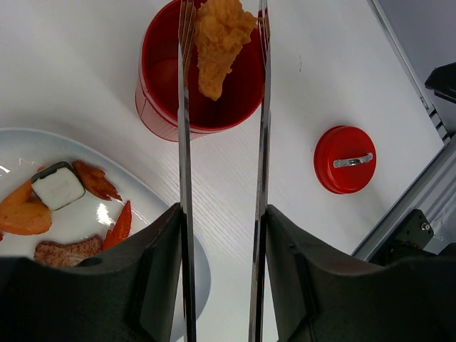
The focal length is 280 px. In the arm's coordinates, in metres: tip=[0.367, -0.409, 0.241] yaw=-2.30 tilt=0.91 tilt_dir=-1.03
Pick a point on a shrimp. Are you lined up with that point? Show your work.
Shrimp: pixel (24, 216)
Spot straight below the gripper: (166, 185)
Gap right in the picture ≈ -0.149 m
Gap up in the picture ≈ -0.028 m
Picture right, in the arm's axes = (cos(yaw), sin(yaw)) = (cos(-2.30), sin(-2.30)) = (-0.666, -0.746)
Picture up, in the arm's axes = (-sin(yaw), cos(yaw)) = (0.746, -0.666)
Move = gap right × picture right + gap up × picture up = -0.149 × (-0.666, -0.746) + (-0.028) × (0.746, -0.666) = (0.078, 0.130) m
New position = tip + move = (0.367, -0.409) + (0.078, 0.130) = (0.445, -0.279) m
Length of the move = √(0.078² + 0.130²) = 0.152 m
Lined up (within 0.02 m)? 0.152 ≥ 0.02, so no
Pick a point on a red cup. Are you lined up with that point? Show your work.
Red cup: pixel (157, 102)
Spot straight below the gripper: (166, 185)
Gap right in the picture ≈ -0.028 m
Gap up in the picture ≈ 0.072 m
Picture right, in the arm's axes = (cos(yaw), sin(yaw)) = (cos(-2.30), sin(-2.30)) = (-0.666, -0.746)
Picture up, in the arm's axes = (-sin(yaw), cos(yaw)) = (0.746, -0.666)
Move = gap right × picture right + gap up × picture up = -0.028 × (-0.666, -0.746) + 0.072 × (0.746, -0.666) = (0.072, -0.027) m
New position = tip + move = (0.367, -0.409) + (0.072, -0.027) = (0.439, -0.436) m
Length of the move = √(0.072² + (-0.027)²) = 0.077 m
Lined up (within 0.02 m)? 0.077 ≥ 0.02, so no
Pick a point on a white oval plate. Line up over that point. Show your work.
White oval plate: pixel (26, 149)
Spot straight below the gripper: (166, 185)
Gap right in the picture ≈ -0.150 m
Gap up in the picture ≈ 0.042 m
Picture right, in the arm's axes = (cos(yaw), sin(yaw)) = (cos(-2.30), sin(-2.30)) = (-0.666, -0.746)
Picture up, in the arm's axes = (-sin(yaw), cos(yaw)) = (0.746, -0.666)
Move = gap right × picture right + gap up × picture up = -0.150 × (-0.666, -0.746) + 0.042 × (0.746, -0.666) = (0.131, 0.084) m
New position = tip + move = (0.367, -0.409) + (0.131, 0.084) = (0.498, -0.325) m
Length of the move = √(0.131² + 0.084²) = 0.156 m
Lined up to begin with (within 0.02 m)? 0.156 ≥ 0.02, so no
